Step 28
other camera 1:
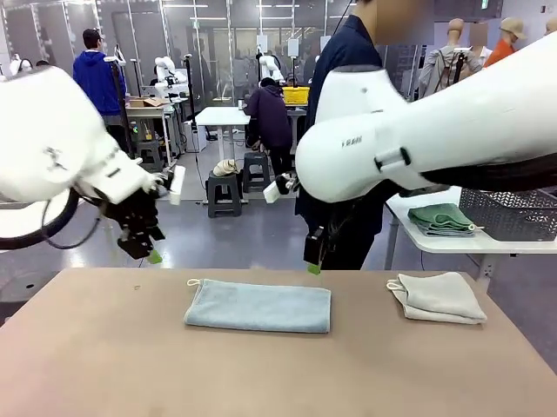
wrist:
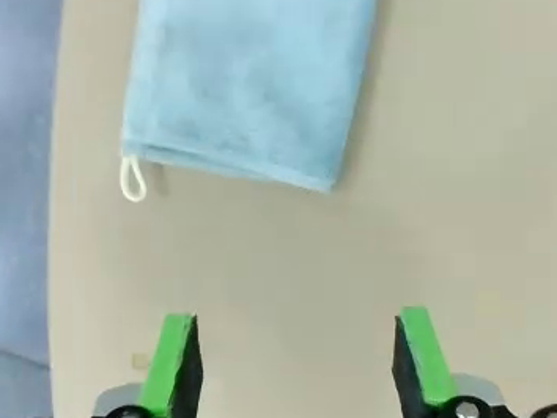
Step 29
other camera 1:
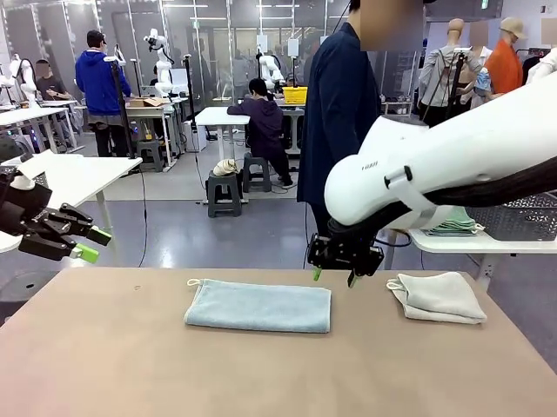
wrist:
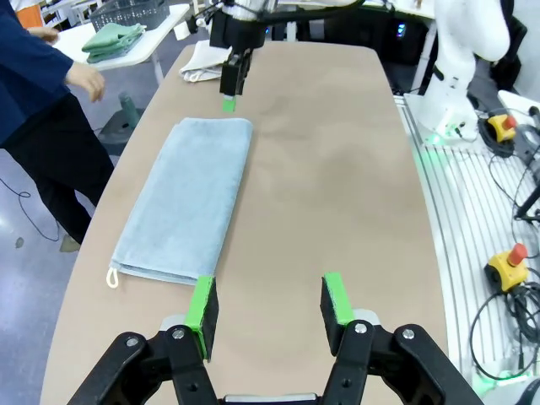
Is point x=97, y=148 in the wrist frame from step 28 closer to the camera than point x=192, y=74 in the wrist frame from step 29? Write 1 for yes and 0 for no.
1
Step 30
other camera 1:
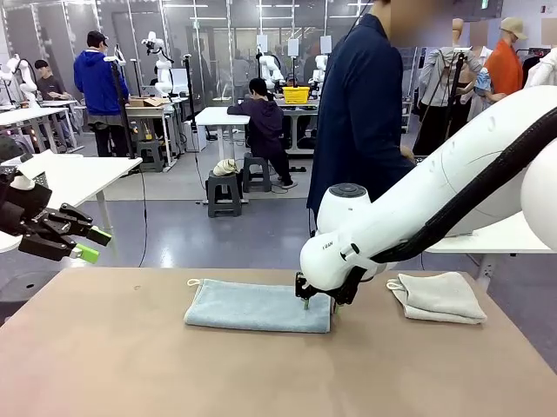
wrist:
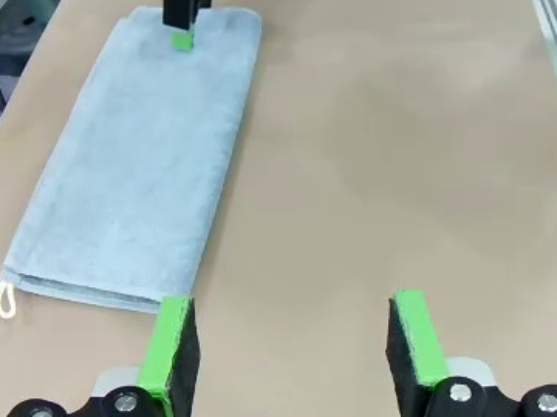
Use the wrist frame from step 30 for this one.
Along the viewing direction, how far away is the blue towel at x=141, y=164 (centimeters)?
51.0cm
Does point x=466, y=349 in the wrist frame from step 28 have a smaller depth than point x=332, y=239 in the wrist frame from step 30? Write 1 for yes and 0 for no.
1
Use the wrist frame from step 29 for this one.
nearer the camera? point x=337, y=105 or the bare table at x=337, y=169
The bare table at x=337, y=169
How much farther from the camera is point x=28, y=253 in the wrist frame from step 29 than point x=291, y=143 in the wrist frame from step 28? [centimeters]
105.8cm
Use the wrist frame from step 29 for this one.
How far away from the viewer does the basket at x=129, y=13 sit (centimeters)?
93.2cm
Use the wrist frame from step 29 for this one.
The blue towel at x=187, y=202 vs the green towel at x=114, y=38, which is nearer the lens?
The blue towel
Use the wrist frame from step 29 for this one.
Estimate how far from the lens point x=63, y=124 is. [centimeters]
69.6cm
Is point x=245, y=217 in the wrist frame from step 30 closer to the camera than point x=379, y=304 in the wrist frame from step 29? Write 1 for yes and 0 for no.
0
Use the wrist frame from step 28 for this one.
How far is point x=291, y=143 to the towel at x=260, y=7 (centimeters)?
9.8cm
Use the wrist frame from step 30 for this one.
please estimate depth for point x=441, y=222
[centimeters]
46.6cm
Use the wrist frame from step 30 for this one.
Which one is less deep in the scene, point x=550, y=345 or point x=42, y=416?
Point x=42, y=416
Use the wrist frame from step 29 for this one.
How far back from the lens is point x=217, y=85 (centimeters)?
71.7cm
